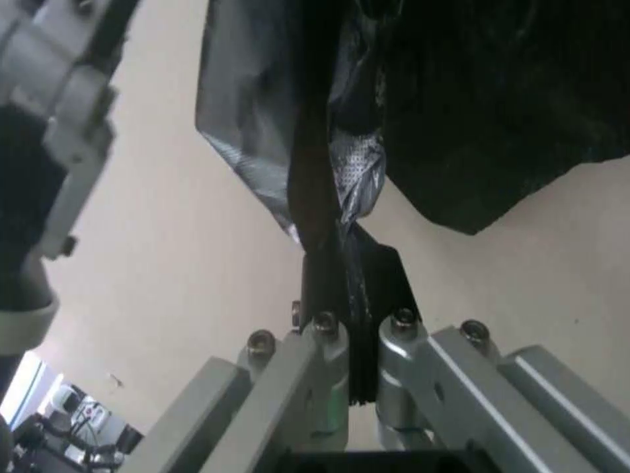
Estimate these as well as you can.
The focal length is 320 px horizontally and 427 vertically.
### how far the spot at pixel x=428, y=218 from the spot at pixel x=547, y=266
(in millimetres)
Approximately 152 mm

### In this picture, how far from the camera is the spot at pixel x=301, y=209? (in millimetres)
Approximately 133 mm

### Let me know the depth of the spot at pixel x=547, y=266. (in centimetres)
Approximately 34.5 cm

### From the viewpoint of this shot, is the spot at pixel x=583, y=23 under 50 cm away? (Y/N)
Y

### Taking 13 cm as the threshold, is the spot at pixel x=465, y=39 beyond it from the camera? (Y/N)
Y

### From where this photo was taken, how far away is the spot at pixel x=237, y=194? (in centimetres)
Approximately 43.6 cm

